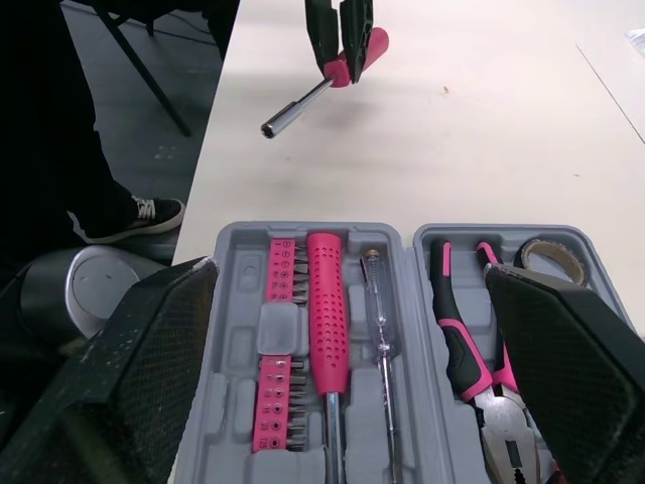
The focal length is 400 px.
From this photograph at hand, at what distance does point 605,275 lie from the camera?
24.6 cm

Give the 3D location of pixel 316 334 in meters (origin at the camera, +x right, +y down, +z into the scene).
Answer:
(-0.004, 0.050, 0.223)

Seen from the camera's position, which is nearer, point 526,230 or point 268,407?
point 268,407

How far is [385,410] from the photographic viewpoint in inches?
7.99

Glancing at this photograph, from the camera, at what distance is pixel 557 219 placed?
294mm

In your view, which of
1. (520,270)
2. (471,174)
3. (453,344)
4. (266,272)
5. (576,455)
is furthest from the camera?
(471,174)

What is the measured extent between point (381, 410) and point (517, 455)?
69 mm

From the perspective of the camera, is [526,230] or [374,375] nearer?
[374,375]

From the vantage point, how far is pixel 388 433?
7.75 inches

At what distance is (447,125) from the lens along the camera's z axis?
0.352m

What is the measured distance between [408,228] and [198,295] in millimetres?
217

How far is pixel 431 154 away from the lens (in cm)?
32.9

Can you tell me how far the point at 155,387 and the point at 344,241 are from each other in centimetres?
20.8

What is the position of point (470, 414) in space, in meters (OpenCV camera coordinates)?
(0.075, 0.087, 0.202)

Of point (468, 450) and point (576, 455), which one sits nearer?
point (576, 455)

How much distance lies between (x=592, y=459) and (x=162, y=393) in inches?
2.82

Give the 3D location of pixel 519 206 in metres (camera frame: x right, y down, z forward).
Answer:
(0.149, -0.030, 0.300)

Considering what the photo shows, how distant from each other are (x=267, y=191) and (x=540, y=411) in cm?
25.3

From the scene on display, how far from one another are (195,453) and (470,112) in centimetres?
34.5

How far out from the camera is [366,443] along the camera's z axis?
19.4 cm

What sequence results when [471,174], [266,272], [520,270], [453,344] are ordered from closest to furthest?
[520,270], [453,344], [266,272], [471,174]

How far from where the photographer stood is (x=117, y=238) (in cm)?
111.0

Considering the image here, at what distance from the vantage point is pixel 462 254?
0.865ft
